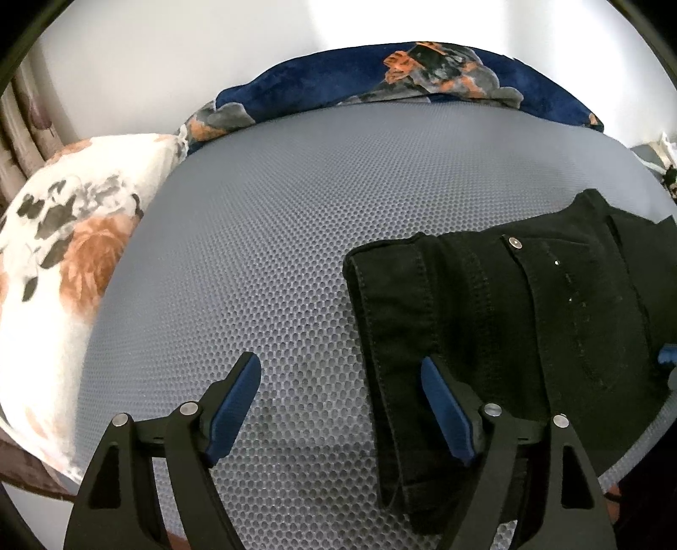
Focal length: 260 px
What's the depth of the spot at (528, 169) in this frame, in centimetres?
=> 23.0 centimetres
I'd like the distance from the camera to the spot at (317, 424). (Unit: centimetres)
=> 13.2 centimetres
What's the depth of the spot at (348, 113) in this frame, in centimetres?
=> 36.2 centimetres
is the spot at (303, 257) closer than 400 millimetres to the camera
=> Yes
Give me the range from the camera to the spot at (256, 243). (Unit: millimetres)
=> 220 millimetres
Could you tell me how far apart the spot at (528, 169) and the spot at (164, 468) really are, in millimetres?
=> 463 millimetres
